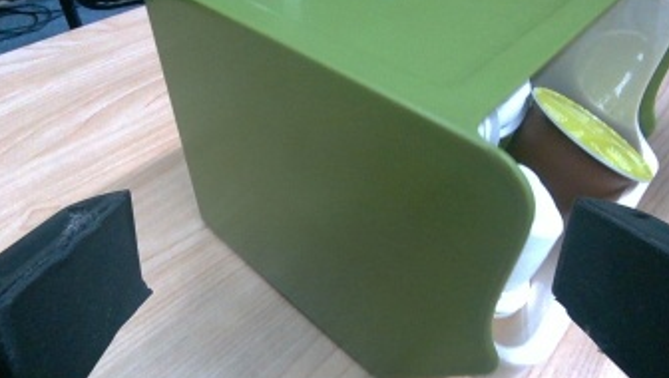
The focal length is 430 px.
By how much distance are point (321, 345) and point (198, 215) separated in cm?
9.8

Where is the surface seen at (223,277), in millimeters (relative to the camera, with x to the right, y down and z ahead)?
(-54, 43, 206)

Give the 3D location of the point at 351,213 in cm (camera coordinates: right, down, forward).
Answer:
(0.5, 0.7, 12.3)

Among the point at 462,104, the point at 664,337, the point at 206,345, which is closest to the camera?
the point at 664,337

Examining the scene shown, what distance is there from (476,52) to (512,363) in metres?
0.085

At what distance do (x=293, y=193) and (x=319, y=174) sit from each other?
0.020 meters

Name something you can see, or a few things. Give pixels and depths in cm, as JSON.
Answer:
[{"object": "green box", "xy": [333, 168], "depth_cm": 11.8}]

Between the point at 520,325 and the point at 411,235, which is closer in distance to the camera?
the point at 411,235

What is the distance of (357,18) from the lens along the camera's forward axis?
0.127 meters

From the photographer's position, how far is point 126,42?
35.3 cm

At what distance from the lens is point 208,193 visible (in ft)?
0.658

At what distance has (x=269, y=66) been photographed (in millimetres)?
116

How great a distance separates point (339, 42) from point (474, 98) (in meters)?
0.043

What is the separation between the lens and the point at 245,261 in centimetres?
21.3

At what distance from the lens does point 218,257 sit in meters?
0.214

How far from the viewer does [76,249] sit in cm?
6.8

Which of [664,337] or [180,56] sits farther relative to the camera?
[180,56]

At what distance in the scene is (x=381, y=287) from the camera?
13.2 cm
